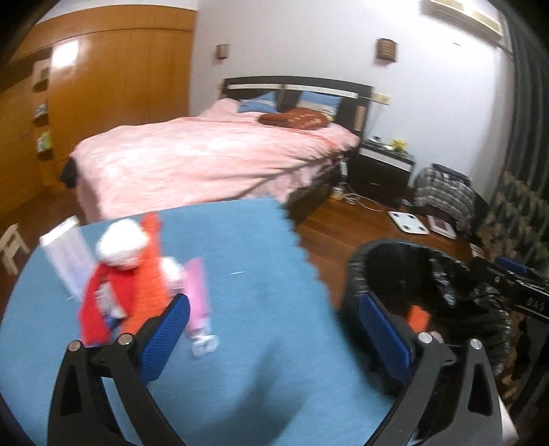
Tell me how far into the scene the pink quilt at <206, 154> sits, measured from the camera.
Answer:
67.2 centimeters
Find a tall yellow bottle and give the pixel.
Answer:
Can't see any tall yellow bottle
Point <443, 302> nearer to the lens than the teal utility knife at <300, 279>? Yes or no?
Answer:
Not in the image
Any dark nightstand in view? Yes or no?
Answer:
Yes
